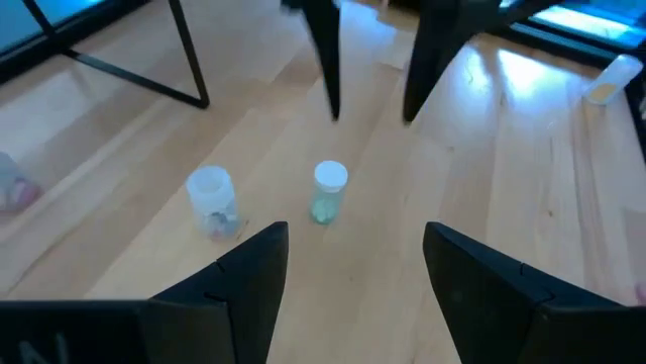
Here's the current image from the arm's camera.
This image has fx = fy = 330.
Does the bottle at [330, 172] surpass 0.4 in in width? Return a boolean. True
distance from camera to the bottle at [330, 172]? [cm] Approx. 25.5 cm
